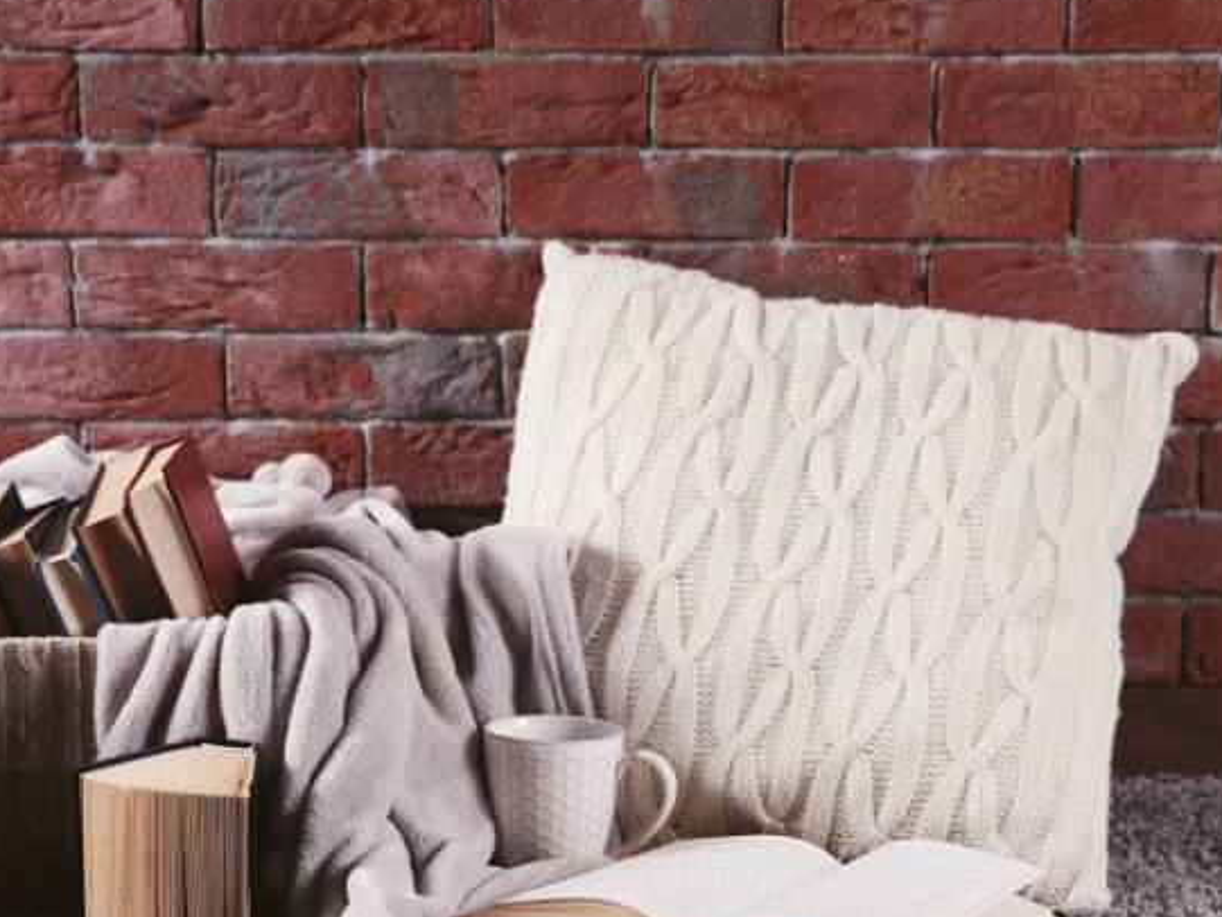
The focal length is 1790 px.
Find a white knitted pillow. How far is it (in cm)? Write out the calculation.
Pixel: (845, 556)
Edge pixels: (534, 326), (1110, 746)
Size in pixels = √((1110 − 534)² + (746 − 326)²) = 713 px
True size ≈ 48.1 cm
Depth = focal length × true size ÷ size in pixels = 1790 × 48.1 ÷ 713 = 120.8 cm
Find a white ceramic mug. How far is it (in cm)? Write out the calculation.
Pixel: (563, 787)
Edge pixels: (489, 775), (674, 800)
Size in pixels = √((674 − 489)² + (800 − 775)²) = 187 px
True size ≈ 11.7 cm
Depth = focal length × true size ÷ size in pixels = 1790 × 11.7 ÷ 187 = 112.0 cm
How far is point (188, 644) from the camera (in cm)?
106.4
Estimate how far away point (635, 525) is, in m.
1.23
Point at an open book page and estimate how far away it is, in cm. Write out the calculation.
Pixel: (694, 881)
Edge pixels: (477, 913), (834, 863)
Size in pixels = √((834 − 477)² + (913 − 863)²) = 360 px
True size ≈ 21.1 cm
Depth = focal length × true size ÷ size in pixels = 1790 × 21.1 ÷ 360 = 104.9 cm
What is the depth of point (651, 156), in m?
1.48
